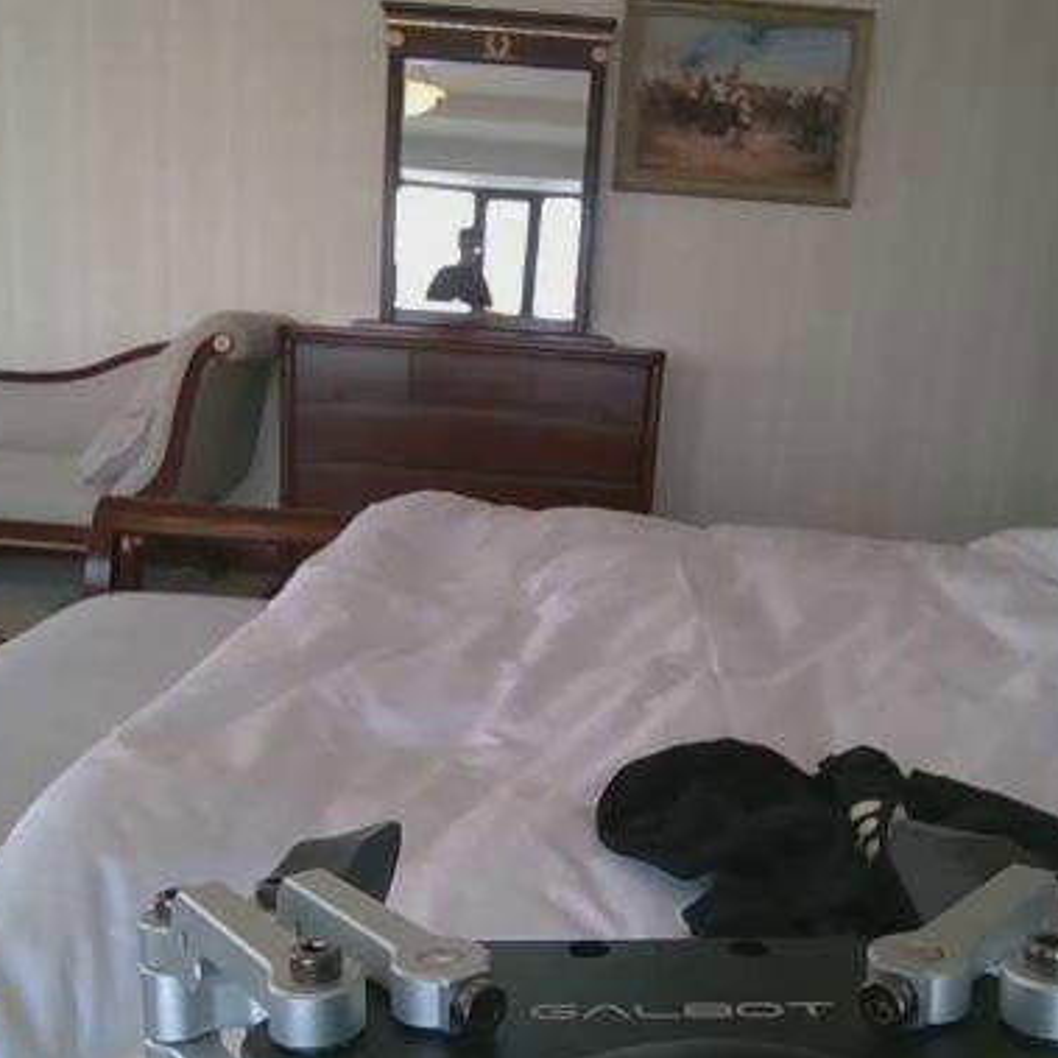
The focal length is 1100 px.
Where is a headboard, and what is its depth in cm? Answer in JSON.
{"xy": [506, 417], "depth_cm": 333.3}
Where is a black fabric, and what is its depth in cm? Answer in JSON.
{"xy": [729, 813], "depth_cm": 67.2}
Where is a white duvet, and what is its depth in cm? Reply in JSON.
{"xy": [467, 662], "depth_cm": 103.0}
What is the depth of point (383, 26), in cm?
350.8
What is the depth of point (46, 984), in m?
0.493
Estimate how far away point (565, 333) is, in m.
3.694
